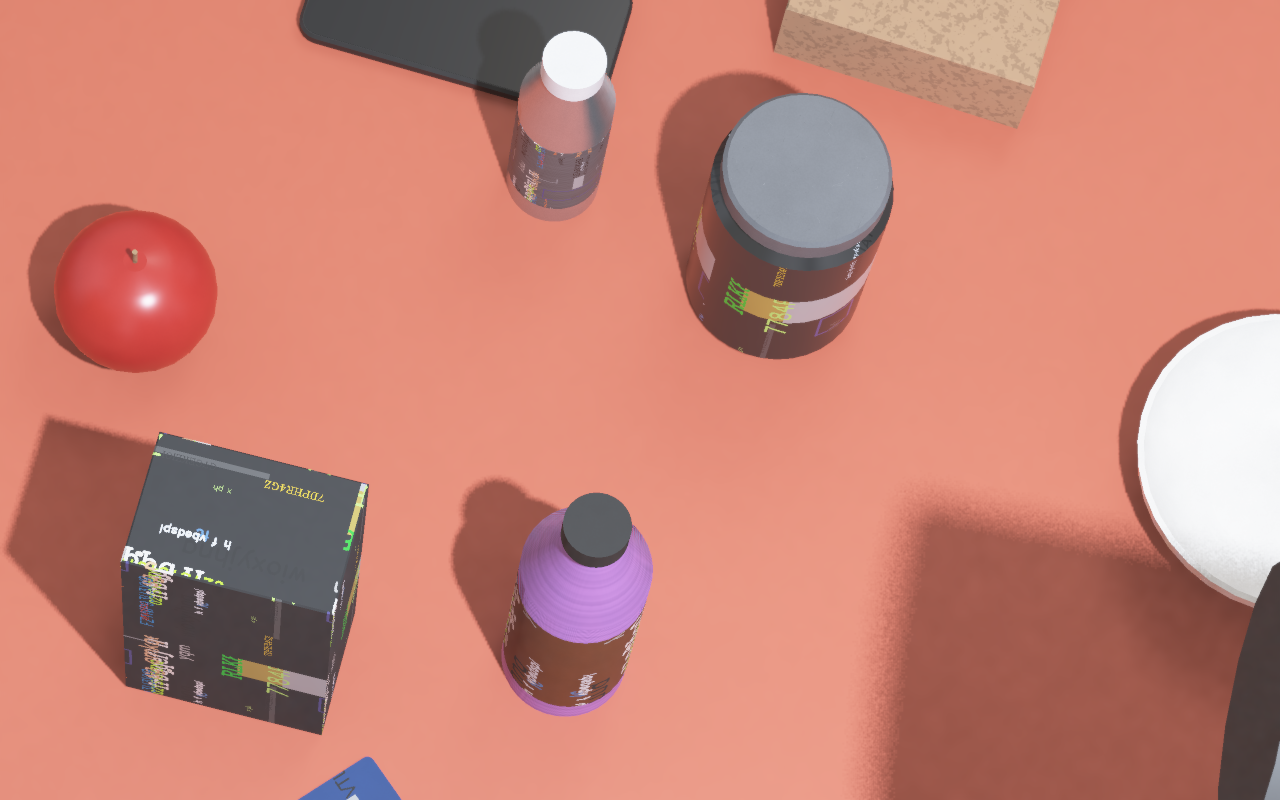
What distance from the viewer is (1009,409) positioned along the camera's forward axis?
2055 millimetres

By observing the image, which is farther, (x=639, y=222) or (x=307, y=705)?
(x=639, y=222)

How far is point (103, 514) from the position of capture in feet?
6.523

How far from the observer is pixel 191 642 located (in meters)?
1.878

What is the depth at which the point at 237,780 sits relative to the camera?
76.60 inches

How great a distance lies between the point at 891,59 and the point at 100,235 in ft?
1.327

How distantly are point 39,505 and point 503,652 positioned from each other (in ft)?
0.755

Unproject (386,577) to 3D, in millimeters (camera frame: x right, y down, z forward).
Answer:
(-120, 84, 1990)

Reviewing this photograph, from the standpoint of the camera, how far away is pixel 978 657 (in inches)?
78.92

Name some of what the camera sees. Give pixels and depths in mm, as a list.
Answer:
- jar (789, 226): 1935 mm
- box (241, 582): 1803 mm

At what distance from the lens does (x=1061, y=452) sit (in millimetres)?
2049

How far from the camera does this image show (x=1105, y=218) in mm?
2100

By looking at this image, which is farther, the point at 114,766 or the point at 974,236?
the point at 974,236

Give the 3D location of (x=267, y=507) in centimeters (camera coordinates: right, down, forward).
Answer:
(-16.0, 4.6, 181.7)

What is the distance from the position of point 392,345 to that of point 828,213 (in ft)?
0.772

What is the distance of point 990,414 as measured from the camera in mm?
2053

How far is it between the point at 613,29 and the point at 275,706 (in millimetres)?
398
